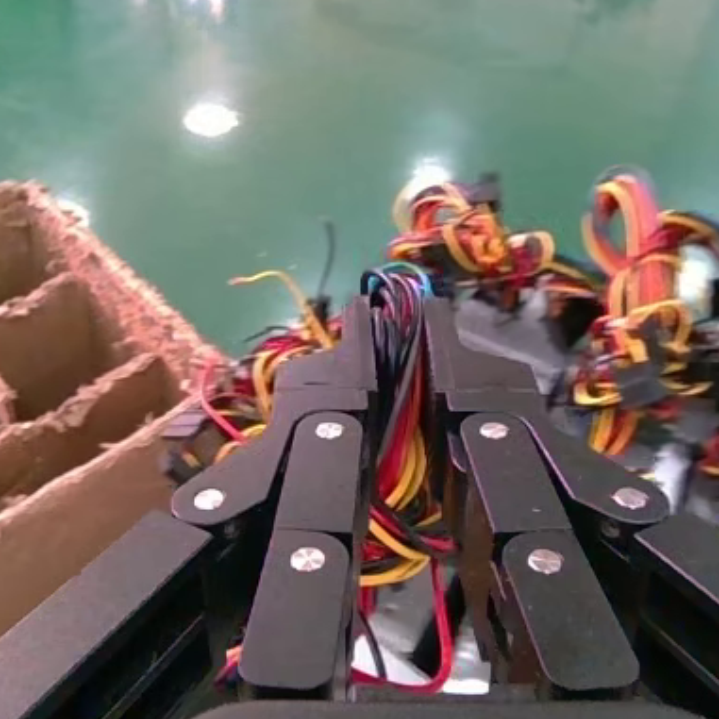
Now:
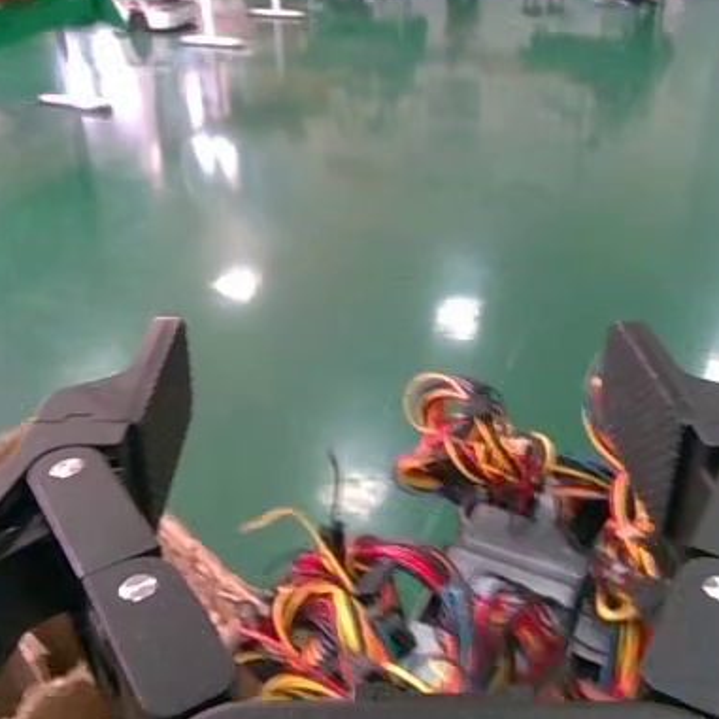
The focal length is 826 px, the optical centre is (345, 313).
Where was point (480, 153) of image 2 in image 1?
[479, 12]
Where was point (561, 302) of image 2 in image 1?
[538, 175]
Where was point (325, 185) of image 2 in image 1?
[315, 23]
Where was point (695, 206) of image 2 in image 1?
[686, 97]
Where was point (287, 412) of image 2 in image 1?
[252, 247]
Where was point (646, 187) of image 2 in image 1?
[641, 71]
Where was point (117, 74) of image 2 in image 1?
out of view
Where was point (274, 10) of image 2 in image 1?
out of view
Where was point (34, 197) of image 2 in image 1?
out of view
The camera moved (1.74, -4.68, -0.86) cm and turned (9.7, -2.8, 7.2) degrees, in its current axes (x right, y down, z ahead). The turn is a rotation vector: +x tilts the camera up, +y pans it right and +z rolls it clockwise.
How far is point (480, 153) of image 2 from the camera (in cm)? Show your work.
Same point in image 1: (479, 12)
Lens distortion: small
Corrected for the turn = (479, 12) rotated by (-9.7, 2.8, -7.2) degrees = (485, 144)
Shift in y = 144 - 153 = -9 px, too small to triangulate
Depth ~ 386.3 cm
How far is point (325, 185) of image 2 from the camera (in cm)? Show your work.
Same point in image 1: (315, 23)
Lens distortion: small
Corrected for the turn = (315, 23) rotated by (-9.7, 2.8, -7.2) degrees = (330, 176)
Shift in y = 176 - 185 = -9 px, too small to triangulate
Depth ~ 363.0 cm
